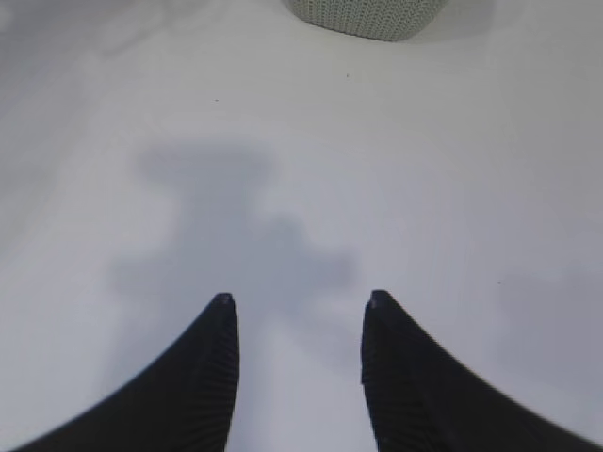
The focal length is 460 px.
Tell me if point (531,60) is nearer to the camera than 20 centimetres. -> No
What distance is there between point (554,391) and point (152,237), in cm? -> About 29.6 centimetres
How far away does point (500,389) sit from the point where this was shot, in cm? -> About 31.3 centimetres
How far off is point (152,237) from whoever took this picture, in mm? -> About 332 millimetres
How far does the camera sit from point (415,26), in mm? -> About 374 millimetres
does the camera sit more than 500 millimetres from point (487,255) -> No
